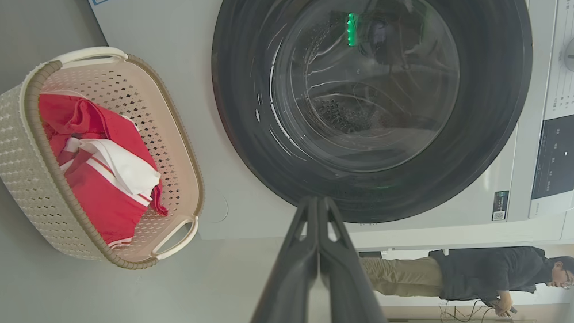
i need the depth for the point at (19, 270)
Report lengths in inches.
14.3 in.
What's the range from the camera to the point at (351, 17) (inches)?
15.3 in.
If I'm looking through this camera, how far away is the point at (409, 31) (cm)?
37.5 cm.
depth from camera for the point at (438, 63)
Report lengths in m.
0.376 m.
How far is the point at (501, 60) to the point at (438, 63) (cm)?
7.5 cm.
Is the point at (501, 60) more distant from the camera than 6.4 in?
Yes.
